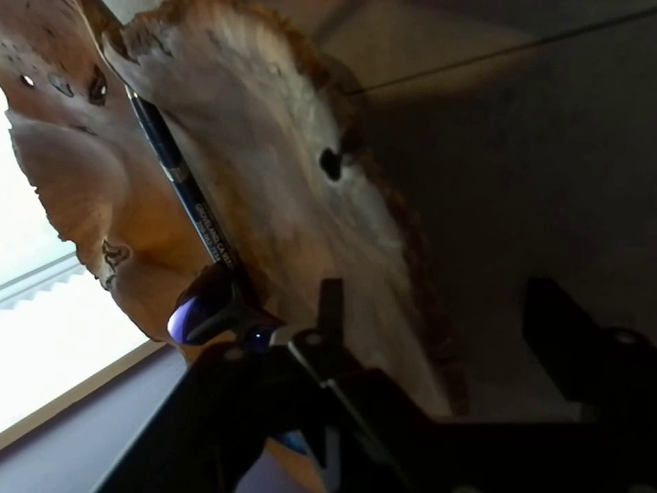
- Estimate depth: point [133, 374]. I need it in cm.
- Depth: 66.8 cm.
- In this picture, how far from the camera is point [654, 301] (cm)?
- 14.7 cm or so.
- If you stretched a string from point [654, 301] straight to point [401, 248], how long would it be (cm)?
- That's roughly 8.2 cm.
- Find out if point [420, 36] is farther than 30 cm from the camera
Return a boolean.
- false
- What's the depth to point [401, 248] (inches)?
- The depth is 5.1 in.
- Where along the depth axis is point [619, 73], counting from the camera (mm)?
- I'd estimate 125 mm.
